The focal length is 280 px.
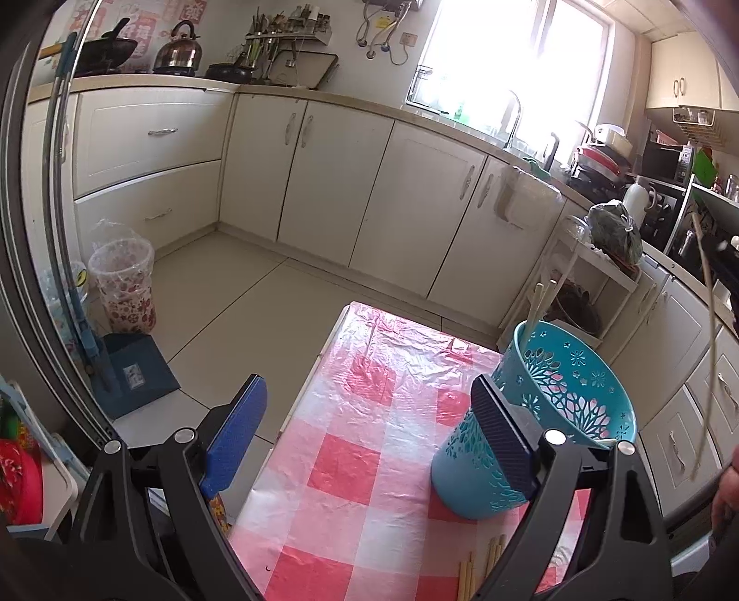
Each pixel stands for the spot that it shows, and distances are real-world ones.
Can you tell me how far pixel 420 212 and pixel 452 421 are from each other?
0.921m

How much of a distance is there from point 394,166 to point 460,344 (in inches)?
32.47

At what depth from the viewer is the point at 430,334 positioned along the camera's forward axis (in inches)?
16.31

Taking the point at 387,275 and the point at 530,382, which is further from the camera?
the point at 387,275

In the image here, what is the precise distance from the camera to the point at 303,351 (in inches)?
35.61

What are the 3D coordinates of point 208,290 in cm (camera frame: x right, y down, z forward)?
(-61.3, -3.8, 98.2)

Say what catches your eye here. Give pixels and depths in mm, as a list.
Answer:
- red-checked tablecloth [360, 462]: 225 mm
- teal perforated basket [545, 416]: 126 mm
- blue dustpan [134, 370]: 587 mm
- small waste bin [123, 286]: 557 mm

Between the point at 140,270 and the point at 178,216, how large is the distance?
54.4 centimetres

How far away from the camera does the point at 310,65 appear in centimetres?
118.4

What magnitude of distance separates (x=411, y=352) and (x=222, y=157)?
4.241 feet

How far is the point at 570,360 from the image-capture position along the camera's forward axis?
20.9 cm

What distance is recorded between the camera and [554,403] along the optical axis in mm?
218

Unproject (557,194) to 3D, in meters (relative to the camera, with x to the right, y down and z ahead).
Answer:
(0.654, -0.364, 0.770)

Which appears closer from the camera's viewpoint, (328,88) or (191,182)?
(191,182)

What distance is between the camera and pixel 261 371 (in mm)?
784

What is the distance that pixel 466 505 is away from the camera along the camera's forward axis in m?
0.187

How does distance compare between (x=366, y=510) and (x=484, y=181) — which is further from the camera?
(x=484, y=181)

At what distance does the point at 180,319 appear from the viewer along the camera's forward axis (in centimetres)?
82.0
